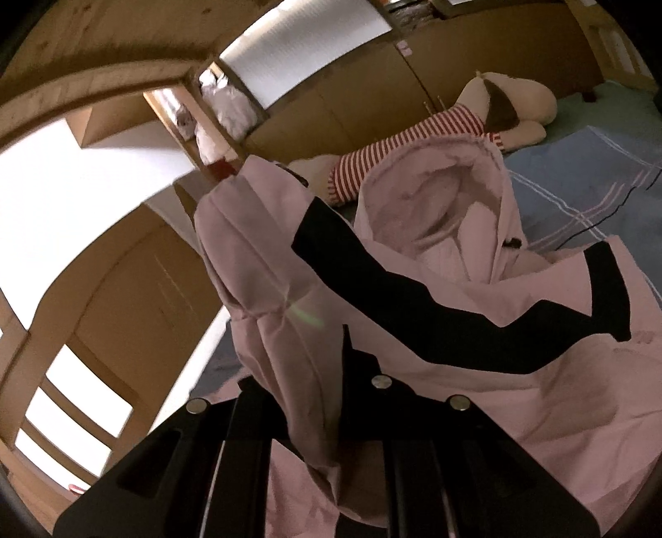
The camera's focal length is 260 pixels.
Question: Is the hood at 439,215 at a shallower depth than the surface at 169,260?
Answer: yes

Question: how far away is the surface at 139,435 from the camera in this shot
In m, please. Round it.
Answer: 0.39

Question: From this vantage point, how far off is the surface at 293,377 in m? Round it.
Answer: 0.08

